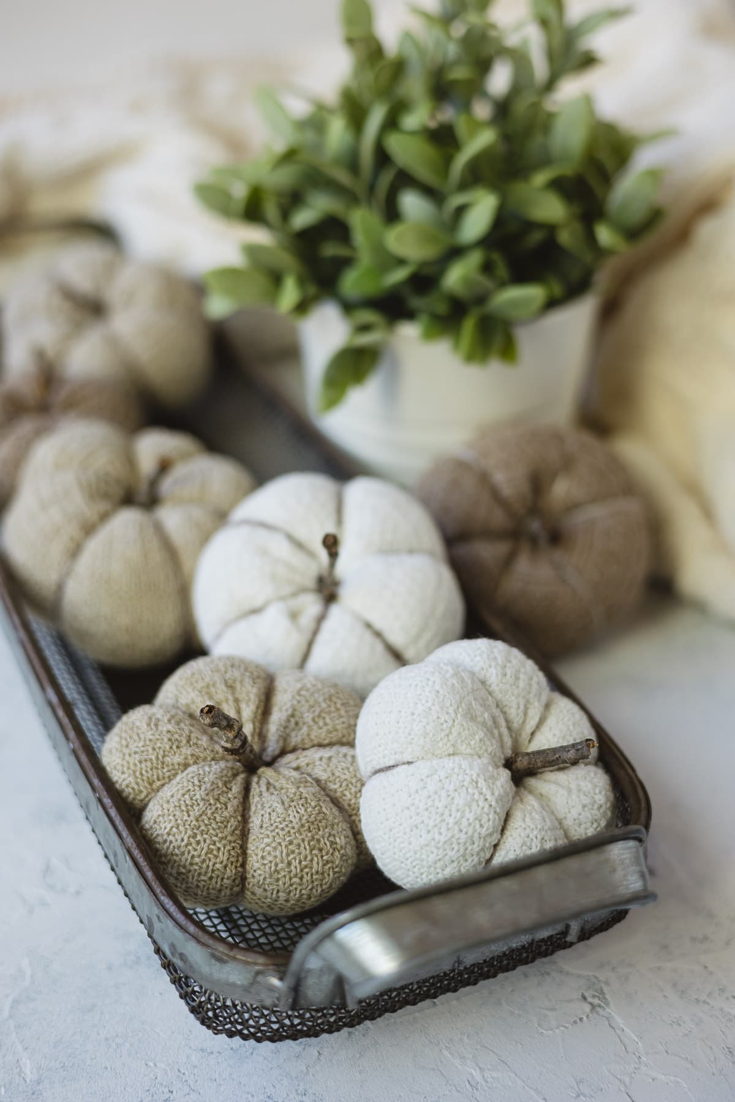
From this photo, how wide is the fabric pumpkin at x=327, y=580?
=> about 0.085 meters
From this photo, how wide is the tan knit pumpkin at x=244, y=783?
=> about 0.074 meters
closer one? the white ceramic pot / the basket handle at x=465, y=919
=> the basket handle
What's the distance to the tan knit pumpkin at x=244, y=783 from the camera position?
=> about 0.450 meters
